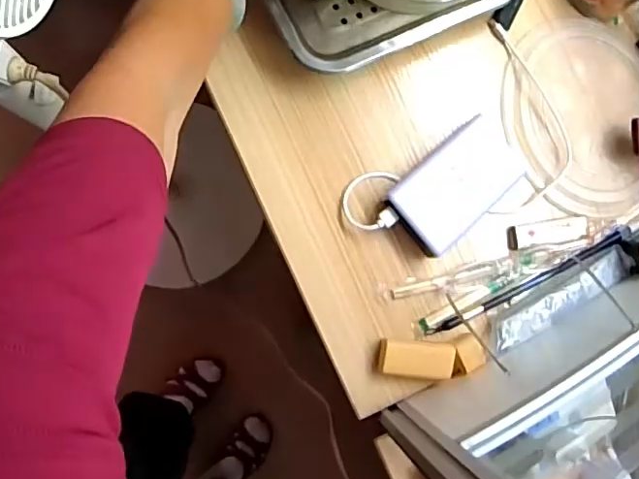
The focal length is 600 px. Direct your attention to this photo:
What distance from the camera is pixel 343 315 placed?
510 mm

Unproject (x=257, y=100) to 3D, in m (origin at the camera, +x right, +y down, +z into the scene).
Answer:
(-0.054, -0.121, 0.510)

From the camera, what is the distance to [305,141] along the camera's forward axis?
0.513 meters

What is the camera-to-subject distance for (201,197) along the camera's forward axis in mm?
1200

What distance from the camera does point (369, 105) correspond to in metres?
0.521

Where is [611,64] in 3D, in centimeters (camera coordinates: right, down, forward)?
(31.2, -17.6, 55.6)

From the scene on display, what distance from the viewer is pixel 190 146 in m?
1.189

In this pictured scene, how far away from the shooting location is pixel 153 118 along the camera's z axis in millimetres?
260

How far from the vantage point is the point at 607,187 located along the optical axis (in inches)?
21.57

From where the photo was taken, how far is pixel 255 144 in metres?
0.508

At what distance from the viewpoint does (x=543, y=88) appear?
540 mm

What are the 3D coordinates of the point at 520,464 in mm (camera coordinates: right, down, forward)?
(174, 195, 467)
